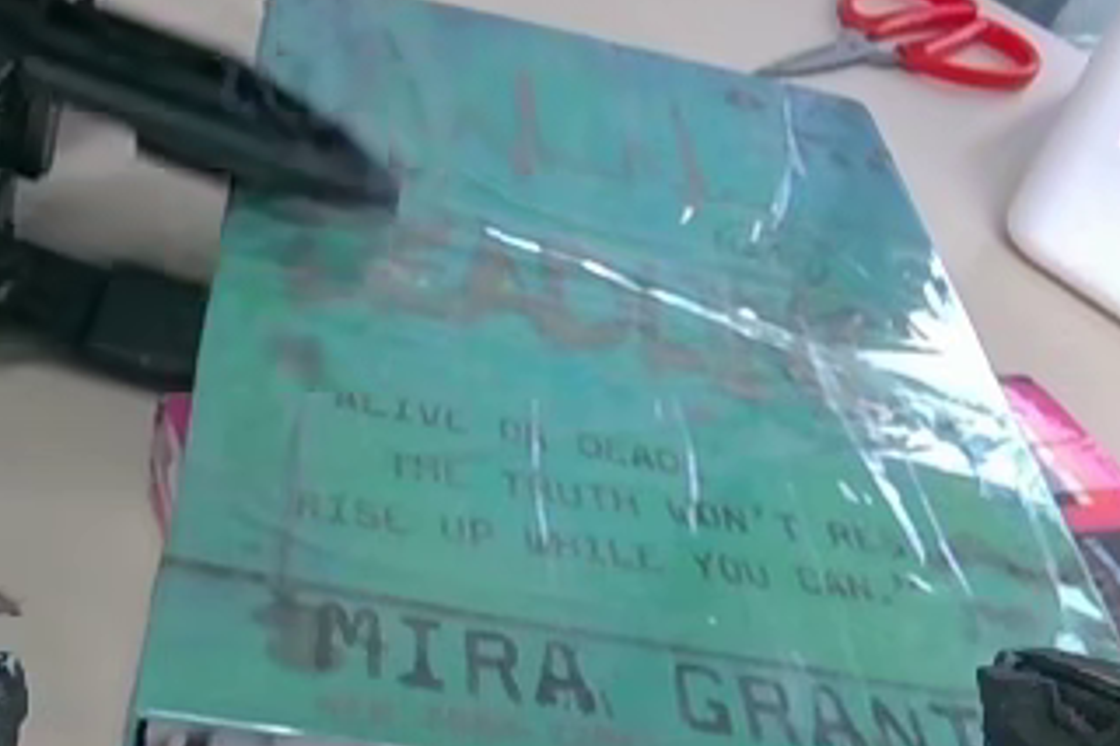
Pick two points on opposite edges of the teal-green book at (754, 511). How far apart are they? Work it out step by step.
Real size ≈ 16.8 cm
Opposite edges: (199, 404), (1085, 576)
Size in the image = √((1085 - 199)² + (576 - 404)²) = 903 px
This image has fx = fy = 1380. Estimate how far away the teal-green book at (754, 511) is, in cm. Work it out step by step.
Depth = focal length · real size / size in the image = 1380 · 16.8 / 903 = 25.7 cm
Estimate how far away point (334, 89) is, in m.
0.315
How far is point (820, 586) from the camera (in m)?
0.239
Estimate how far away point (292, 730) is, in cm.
19.6
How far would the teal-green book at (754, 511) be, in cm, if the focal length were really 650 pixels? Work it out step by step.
Depth = focal length · real size / size in the image = 650 · 16.8 / 903 = 12.1 cm
